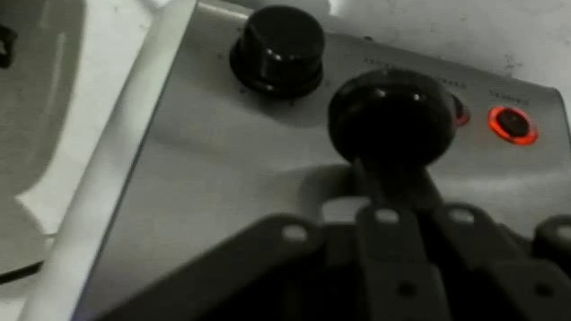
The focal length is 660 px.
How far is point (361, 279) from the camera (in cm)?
10.1
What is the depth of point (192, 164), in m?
0.179
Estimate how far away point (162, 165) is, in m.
0.176
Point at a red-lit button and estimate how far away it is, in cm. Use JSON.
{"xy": [512, 125], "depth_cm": 21.0}
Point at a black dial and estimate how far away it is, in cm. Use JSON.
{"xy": [276, 53], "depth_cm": 19.2}
